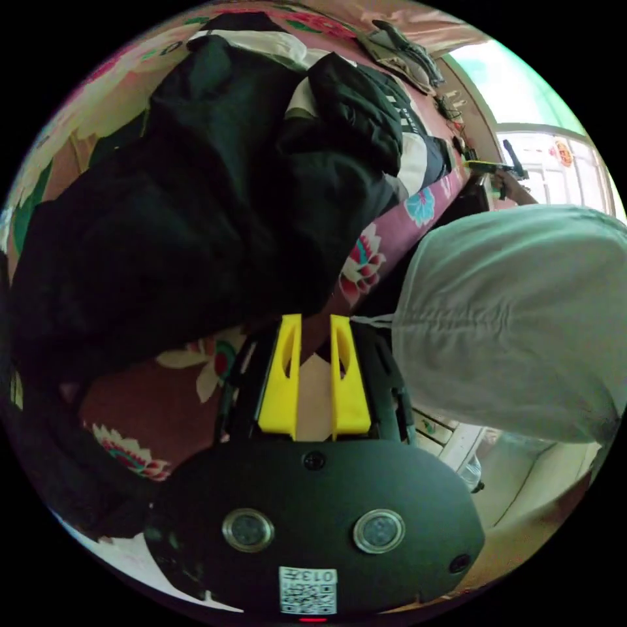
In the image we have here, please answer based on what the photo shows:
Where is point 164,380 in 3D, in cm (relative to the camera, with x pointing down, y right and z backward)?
(7.3, -18.2, -16.9)

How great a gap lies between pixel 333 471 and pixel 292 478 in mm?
12

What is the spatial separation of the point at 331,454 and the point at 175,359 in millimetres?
211

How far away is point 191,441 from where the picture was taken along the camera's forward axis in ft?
0.640

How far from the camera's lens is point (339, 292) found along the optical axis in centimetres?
29.5

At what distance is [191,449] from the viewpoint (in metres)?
0.196

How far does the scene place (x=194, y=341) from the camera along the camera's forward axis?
0.610 ft

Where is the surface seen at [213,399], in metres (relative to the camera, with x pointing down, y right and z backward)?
(0.105, -0.135, -0.207)

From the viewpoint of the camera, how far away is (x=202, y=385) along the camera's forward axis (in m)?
0.197

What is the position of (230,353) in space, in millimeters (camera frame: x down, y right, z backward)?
(42, -104, -209)

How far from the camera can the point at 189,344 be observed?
18.2 cm

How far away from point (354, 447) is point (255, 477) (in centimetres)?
3.2

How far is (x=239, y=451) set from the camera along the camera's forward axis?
4.7 cm

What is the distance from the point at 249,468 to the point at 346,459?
2.9cm

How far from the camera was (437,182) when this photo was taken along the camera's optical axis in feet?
1.511

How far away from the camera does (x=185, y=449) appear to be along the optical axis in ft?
0.628
